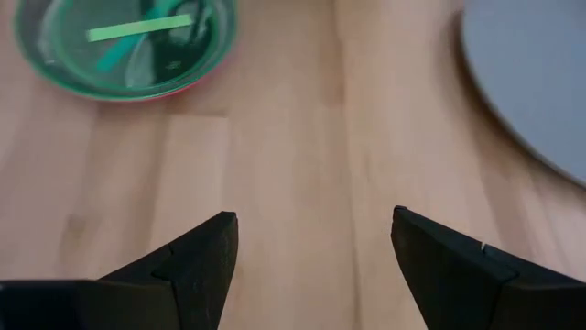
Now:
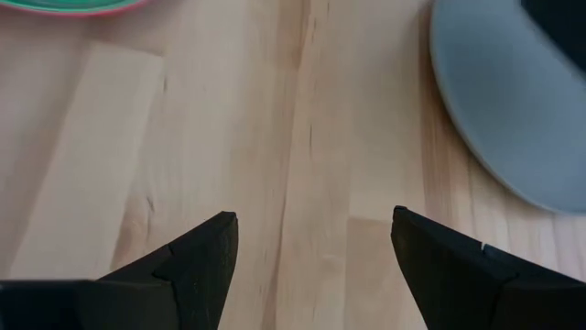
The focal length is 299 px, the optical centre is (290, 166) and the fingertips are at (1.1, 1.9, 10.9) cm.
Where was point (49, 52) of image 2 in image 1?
[141, 130]
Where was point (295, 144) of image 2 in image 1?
[353, 174]
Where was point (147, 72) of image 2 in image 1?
[216, 133]
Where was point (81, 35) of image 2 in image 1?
[162, 111]
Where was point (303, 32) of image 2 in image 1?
[343, 71]
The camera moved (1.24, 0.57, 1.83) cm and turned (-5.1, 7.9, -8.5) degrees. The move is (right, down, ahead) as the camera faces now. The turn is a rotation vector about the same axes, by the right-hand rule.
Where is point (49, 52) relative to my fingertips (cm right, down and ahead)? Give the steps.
In image 1: (141, 130)
Lens distortion: small
Without the rotation = (141, 130) rotated by (5.1, -7.9, 8.5) degrees = (92, 71)
Shift in x = 92 - 49 = 43 px
Pixels from centre = 92 - 290 = -198 px
Depth = (focal length × move right - pixels from centre × move ahead) / shift = (299 × 1.24 - (-198) × 1.83) / 43 = (370.76 - (-362.34)) / 43 = 733.1 / 43 = 17.0 cm
Right of the camera ≈ -13.9 cm
Down from the camera ≈ -6.6 cm
Offset = (right, down, depth) - fingertips = (-13.9, -6.6, 17.0) - (1.1, 1.9, 10.9) = (-15.0, -8.5, 6.1) cm
Between the fingers? no
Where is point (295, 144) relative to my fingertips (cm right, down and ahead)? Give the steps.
In image 1: (353, 174)
Lens distortion: small
Without the rotation = (353, 174) rotated by (5.1, -7.9, 8.5) degrees = (311, 154)
Shift in x = 311 - 295 = 16 px
Pixels from centre = 311 - 290 = 21 px
Depth = (focal length × move right - pixels from centre × move ahead) / shift = (299 × 1.24 - 21 × 1.83) / 16 = (370.76 - 38.43) / 16 = 332.33 / 16 = 20.8 cm
Right of the camera = (x - centre x) × depth / focal length = (295 - 290) × 20.8 / 299 = 0.3 cm
Down from the camera = (y - centre y) × depth / focal length = (144 - 166) × 20.8 / 299 = -1.5 cm
Offset = (right, down, depth) - fingertips = (0.3, -1.5, 20.8) - (1.1, 1.9, 10.9) = (-0.8, -3.4, 9.9) cm
Between the fingers? no
